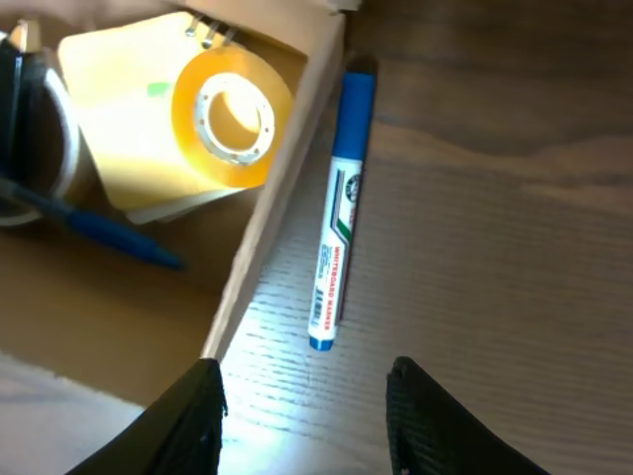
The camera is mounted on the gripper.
Q: The blue pen at pixel <83, 217> — depth? Give it in metres.
A: 0.206 m.
Q: Guess how far the spot at <71, 334> is from the lens. Give it in metres.
A: 0.160 m.
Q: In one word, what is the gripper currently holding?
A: Nothing
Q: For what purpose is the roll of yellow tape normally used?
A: It is normally used for sticking or sealing things together.
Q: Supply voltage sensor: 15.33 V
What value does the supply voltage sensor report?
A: The supply voltage sensor reports 15.33 V.
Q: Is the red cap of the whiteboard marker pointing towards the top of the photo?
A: The cap does point towards the top of the photo, but it is blue rather than red.
